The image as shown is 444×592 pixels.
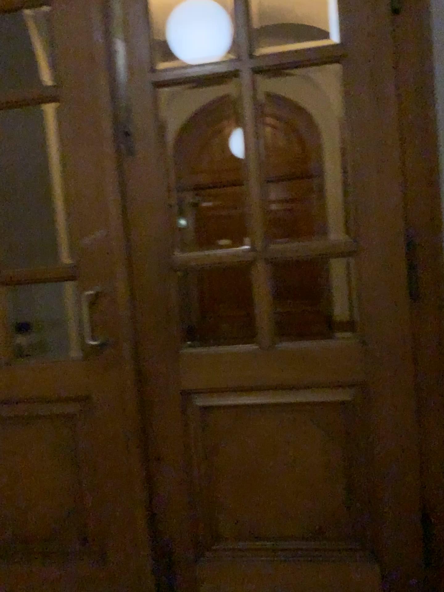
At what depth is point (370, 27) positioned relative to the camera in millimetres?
1755

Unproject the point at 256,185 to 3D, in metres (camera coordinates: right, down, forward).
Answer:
(0.13, -0.39, 1.85)

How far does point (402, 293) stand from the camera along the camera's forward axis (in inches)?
71.3

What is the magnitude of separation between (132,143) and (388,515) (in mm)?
1710

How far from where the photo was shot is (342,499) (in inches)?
74.5

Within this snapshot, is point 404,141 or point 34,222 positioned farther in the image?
point 34,222

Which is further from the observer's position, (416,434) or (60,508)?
(60,508)

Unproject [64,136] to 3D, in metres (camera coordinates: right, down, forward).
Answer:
(-0.60, -0.59, 1.90)

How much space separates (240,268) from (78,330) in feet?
2.21

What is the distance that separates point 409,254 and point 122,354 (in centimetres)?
116

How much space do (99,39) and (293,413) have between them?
1606 mm

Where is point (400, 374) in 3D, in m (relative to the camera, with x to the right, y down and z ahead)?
(0.66, 0.31, 1.83)

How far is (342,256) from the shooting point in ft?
5.96

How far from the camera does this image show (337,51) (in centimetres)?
176

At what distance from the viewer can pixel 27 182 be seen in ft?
6.70

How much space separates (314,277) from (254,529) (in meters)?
1.03

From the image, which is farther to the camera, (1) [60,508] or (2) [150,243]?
(1) [60,508]

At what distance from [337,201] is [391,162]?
0.24 meters

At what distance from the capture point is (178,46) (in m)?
1.86

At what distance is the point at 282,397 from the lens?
192 centimetres

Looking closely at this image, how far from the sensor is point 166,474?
198 cm
